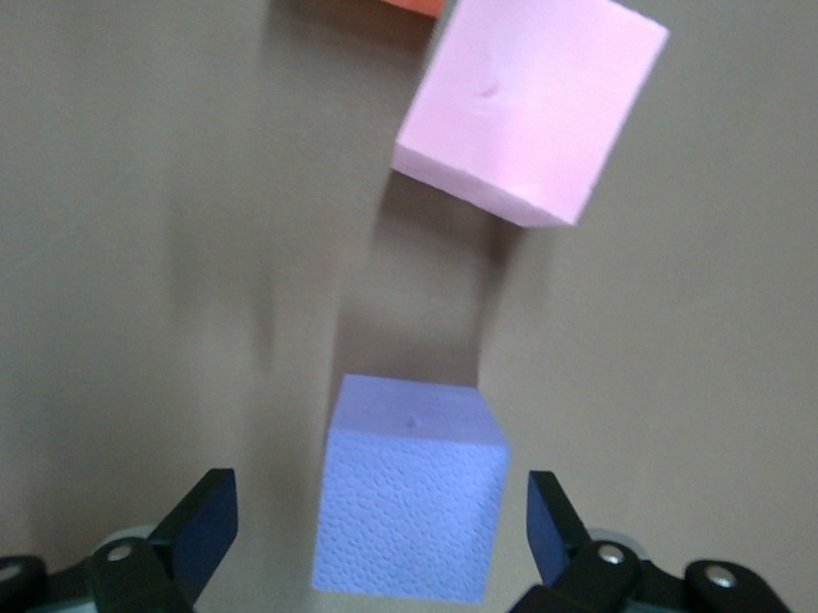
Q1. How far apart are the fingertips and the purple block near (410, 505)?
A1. approx. 10 mm

